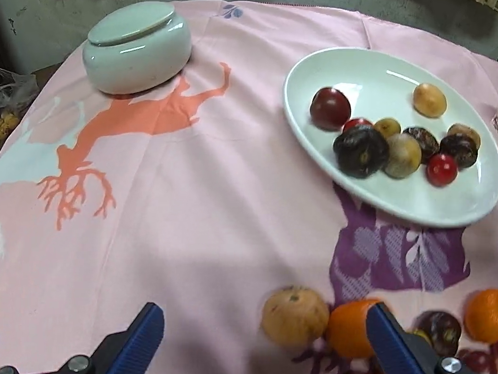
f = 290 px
The tan fruit at 294,316 is roughly 1.7 in across.
Of the orange and the pink deer-print worktop, the more distant from the viewpoint is the pink deer-print worktop.
The image puts the tan fruit at 294,316 at a depth of 6.4 in.
The depth at the dark fruit at 440,333 is 6.6 in.
